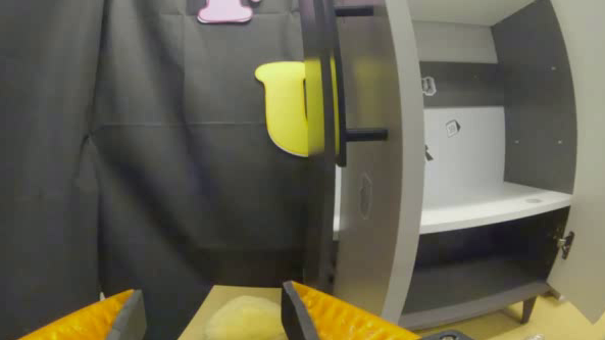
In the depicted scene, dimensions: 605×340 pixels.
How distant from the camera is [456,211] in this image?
0.565 meters

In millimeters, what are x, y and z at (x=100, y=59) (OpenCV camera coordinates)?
(-560, -350, 740)

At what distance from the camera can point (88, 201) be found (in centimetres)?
73.3

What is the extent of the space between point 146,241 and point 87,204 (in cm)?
20.2

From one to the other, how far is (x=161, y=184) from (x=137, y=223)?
0.482ft

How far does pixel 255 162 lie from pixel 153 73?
399 millimetres

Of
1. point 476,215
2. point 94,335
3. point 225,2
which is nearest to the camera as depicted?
point 94,335

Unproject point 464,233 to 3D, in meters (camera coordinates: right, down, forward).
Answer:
(0.416, 0.187, 0.739)

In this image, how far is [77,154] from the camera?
68.7cm

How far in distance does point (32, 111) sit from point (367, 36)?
2.274 feet

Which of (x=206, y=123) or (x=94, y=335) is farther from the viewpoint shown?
(x=206, y=123)

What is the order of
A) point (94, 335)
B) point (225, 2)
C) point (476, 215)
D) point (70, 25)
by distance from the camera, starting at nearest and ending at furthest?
point (94, 335) < point (476, 215) < point (70, 25) < point (225, 2)

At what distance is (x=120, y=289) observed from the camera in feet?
2.654

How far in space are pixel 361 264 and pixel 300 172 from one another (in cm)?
58.5

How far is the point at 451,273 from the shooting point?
25.75 inches

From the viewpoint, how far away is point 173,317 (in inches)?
33.92

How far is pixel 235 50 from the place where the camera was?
839 mm

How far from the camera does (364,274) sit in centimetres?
27.9

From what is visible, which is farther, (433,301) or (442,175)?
(442,175)

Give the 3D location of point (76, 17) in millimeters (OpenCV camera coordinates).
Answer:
(-590, -463, 628)

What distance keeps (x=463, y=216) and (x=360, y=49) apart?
16.14 inches

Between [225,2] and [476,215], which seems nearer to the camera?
[476,215]

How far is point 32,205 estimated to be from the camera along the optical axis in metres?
0.524
